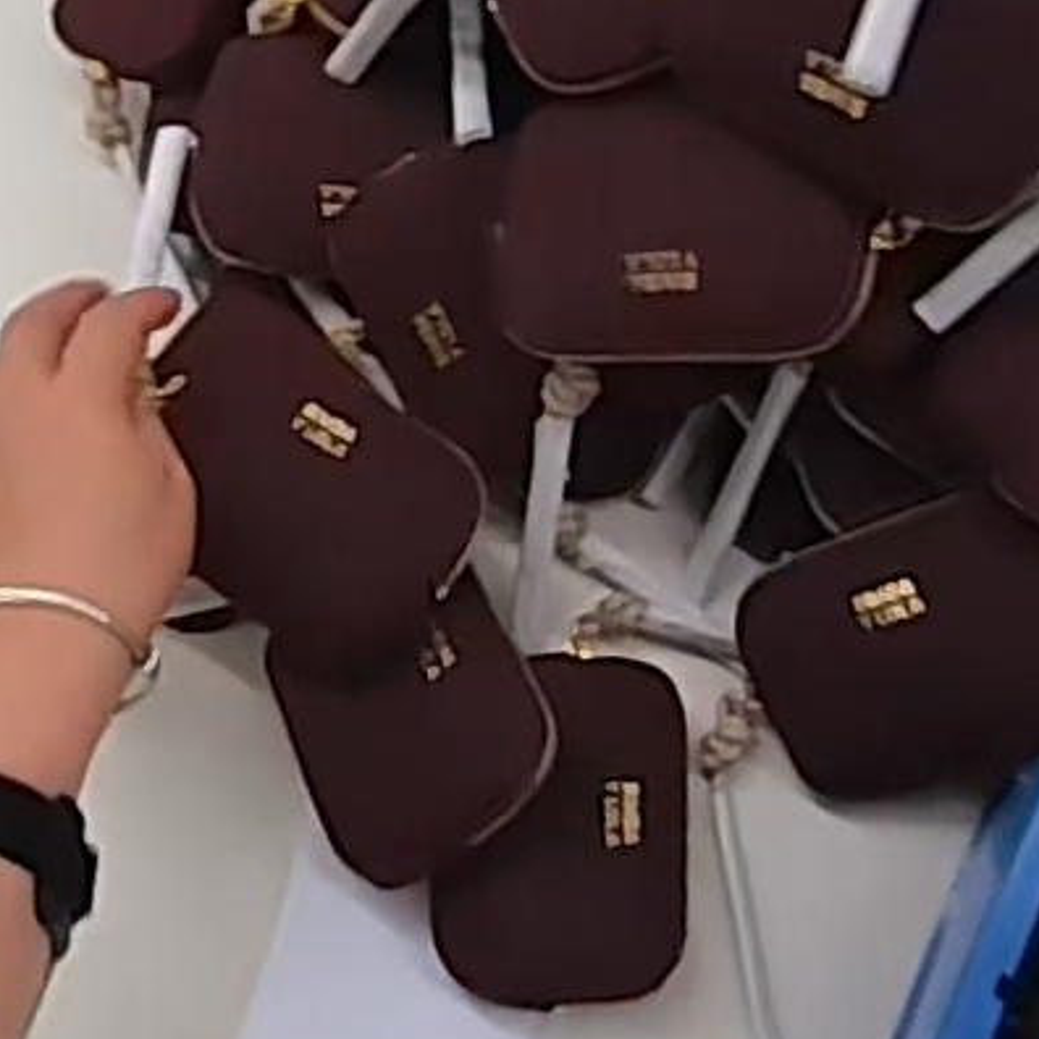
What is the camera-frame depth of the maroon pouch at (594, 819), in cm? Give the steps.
Edge pixels: (553, 655), (553, 1014)
Physical span parallel to the image plane ≈ 11.9 cm
Span in the image = 1014 - 655 = 359 px
Focal length ≈ 1620 px
Depth = focal length · physical span / span in the image = 1620 · 11.9 / 359 = 53.7 cm
